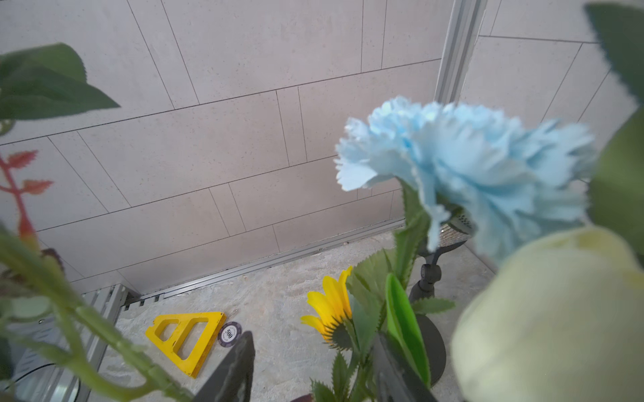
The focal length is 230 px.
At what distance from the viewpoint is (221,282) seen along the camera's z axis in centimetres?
48.5

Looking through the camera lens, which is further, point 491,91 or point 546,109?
point 491,91

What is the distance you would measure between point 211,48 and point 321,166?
257mm

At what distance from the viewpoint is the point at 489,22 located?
1.134 ft

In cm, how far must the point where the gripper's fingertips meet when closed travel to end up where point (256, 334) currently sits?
34.9

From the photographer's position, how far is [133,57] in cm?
30.6

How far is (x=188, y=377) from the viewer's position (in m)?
0.353

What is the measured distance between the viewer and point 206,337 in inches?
15.11

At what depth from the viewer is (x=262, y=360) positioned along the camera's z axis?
360 mm

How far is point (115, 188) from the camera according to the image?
1.292ft

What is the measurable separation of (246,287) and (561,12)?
602 millimetres

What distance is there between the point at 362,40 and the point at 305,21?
0.316ft

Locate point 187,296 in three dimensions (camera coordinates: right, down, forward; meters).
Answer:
(-0.259, 0.166, 0.466)

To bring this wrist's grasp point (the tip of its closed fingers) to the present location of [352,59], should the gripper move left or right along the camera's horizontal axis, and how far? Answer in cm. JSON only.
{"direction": "right", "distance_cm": 6.4}

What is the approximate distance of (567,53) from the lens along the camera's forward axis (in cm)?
27.5

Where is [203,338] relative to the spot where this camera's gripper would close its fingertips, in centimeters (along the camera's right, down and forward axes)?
(-18.8, 15.2, 28.8)

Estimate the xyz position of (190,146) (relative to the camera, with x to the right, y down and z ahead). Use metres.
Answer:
(-0.211, -0.103, 0.387)

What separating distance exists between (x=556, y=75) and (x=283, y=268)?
1.666 ft

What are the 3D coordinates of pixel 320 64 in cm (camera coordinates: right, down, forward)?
(1.2, -22.2, 36.8)

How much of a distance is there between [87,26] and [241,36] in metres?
0.183

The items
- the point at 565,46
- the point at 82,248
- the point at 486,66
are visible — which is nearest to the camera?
the point at 565,46

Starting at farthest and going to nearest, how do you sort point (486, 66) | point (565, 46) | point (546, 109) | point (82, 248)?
1. point (82, 248)
2. point (486, 66)
3. point (546, 109)
4. point (565, 46)

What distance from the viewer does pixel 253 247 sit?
0.546 m

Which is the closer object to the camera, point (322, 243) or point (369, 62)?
point (369, 62)

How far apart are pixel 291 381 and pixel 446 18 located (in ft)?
1.939

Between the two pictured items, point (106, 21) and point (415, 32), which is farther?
point (415, 32)

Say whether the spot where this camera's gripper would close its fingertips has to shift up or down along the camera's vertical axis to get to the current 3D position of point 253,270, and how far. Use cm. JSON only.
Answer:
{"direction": "down", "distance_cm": 7.5}
